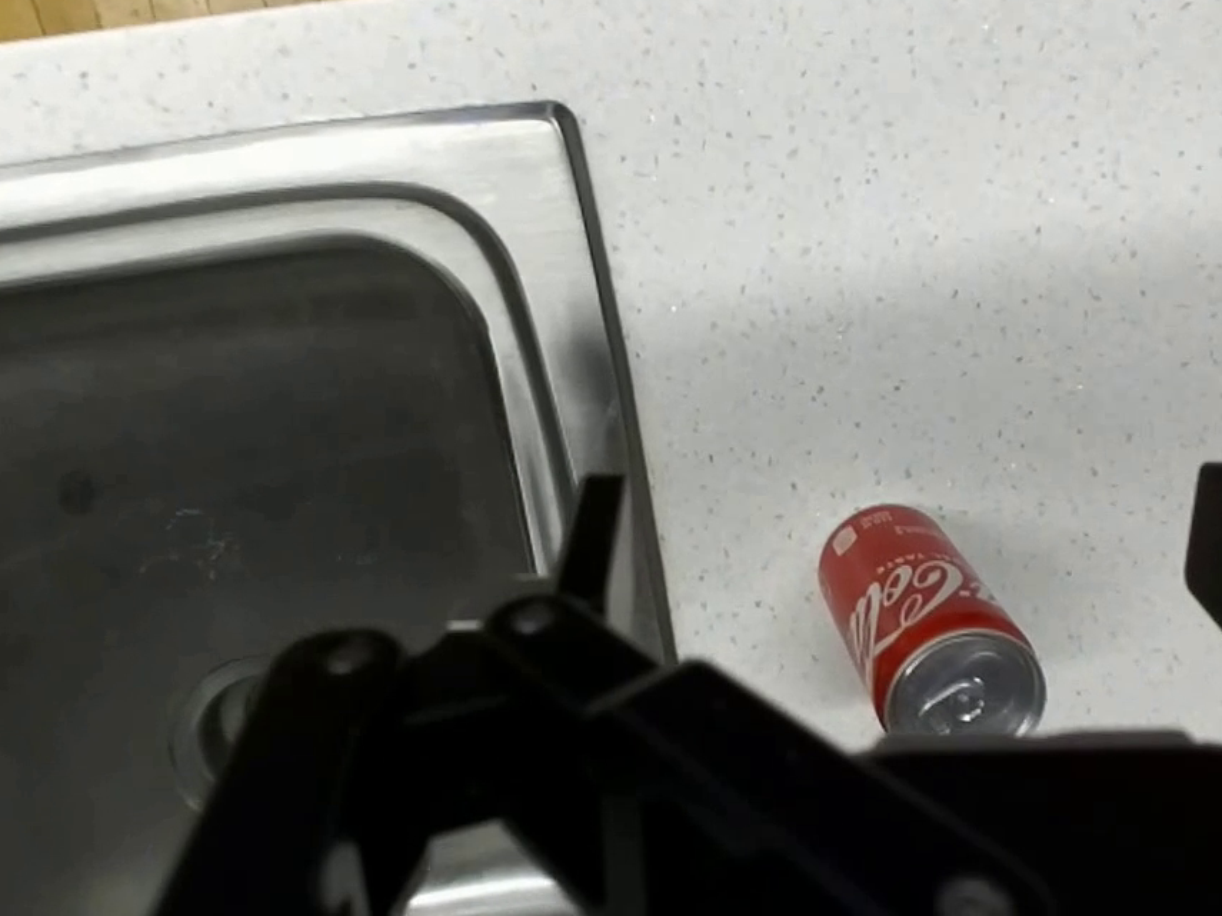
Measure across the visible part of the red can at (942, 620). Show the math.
True size ≈ 5.3 cm
Edge pixels: (852, 661), (993, 598)
Apparent size = √((993 - 852)² + (661 - 598)²) = 154 px
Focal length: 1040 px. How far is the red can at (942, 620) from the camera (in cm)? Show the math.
Depth = focal length · true size / apparent size = 1040 · 5.3 / 154 = 35.8 cm
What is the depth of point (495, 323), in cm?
39.5
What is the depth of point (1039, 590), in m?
0.45
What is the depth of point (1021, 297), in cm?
41.3
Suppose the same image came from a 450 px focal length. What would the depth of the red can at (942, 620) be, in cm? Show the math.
Depth = focal length · true size / apparent size = 450 · 5.3 / 154 = 15.5 cm
